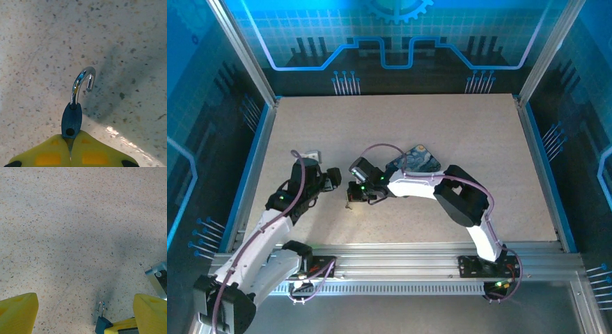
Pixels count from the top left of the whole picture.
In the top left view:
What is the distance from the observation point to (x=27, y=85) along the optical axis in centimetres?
15.3

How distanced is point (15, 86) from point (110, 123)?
10.6cm

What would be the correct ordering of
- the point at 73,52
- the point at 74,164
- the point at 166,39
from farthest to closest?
1. the point at 73,52
2. the point at 166,39
3. the point at 74,164

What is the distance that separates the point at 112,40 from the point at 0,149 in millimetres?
189

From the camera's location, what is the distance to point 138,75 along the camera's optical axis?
0.100 m

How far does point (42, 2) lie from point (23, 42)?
0.136 ft

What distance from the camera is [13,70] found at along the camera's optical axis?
0.528 ft

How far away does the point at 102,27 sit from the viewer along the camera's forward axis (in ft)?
0.352

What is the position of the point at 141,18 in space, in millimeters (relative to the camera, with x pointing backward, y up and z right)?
(-95, 37, 33)

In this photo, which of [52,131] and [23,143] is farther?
[23,143]

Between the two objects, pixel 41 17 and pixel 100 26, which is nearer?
pixel 100 26

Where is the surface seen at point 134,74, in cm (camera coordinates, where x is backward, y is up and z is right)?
(-10.1, 0.5, 3.0)

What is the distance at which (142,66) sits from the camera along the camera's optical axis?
0.098 metres

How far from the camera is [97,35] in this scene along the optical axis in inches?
4.33

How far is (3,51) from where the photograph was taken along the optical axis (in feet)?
0.545

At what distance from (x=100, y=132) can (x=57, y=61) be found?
0.064m

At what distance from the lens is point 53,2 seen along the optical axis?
0.410 feet

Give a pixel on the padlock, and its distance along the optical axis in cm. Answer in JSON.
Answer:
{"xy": [71, 120], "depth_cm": 9.1}
